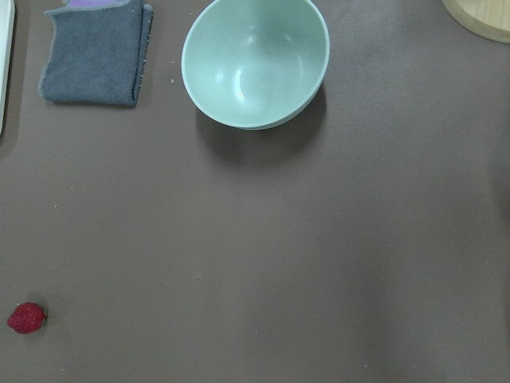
Q: Checking: how far is the strawberry at (29,315) from my camera right now?
(A) 38.0 centimetres
(B) 79.8 centimetres
(C) 18.1 centimetres
A: (A)
Q: Find the true width of the strawberry at (29,315).
(A) 6.4 centimetres
(B) 3.2 centimetres
(C) 1.6 centimetres
(D) 13.0 centimetres
A: (B)
